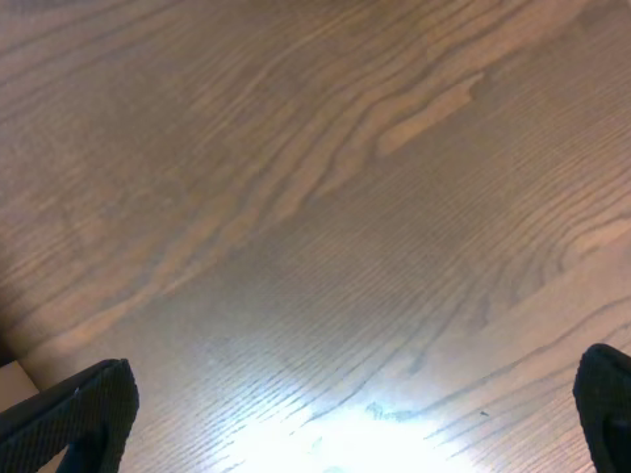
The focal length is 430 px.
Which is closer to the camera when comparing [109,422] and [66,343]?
[109,422]

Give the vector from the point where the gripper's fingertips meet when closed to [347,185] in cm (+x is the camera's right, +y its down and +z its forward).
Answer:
(2.4, -7.9, 28.1)

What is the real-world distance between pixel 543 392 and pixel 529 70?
299 millimetres

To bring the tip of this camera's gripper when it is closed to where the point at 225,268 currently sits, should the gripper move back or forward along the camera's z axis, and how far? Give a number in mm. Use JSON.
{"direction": "forward", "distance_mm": 281}

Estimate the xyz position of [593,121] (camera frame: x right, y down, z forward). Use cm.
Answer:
(25.9, -10.7, 38.0)

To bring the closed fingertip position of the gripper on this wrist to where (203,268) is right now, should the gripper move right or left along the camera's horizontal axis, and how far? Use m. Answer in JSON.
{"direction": "left", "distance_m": 0.102}

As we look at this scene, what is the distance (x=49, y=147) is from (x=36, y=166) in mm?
19

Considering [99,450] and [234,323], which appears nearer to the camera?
[99,450]

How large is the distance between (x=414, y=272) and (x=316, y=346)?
11.0 centimetres

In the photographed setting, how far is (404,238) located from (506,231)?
0.314ft

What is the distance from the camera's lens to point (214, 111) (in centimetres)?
37.2

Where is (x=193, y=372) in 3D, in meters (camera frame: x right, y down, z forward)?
(-0.105, 0.119, 0.378)

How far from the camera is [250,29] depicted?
37.1cm

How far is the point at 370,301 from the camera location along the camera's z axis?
0.379 m

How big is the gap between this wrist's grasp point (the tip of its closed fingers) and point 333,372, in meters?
0.299

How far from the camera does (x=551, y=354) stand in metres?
0.385

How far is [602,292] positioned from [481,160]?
0.170 metres

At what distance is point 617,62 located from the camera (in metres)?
0.379

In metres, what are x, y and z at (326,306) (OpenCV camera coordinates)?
(0.010, 0.062, 0.379)

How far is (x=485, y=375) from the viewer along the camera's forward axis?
384mm

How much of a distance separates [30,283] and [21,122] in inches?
5.33

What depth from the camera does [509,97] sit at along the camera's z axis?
14.85 inches

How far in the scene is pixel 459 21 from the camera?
375 mm

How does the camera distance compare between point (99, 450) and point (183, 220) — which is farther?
point (183, 220)

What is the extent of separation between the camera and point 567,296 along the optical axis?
38.3 centimetres
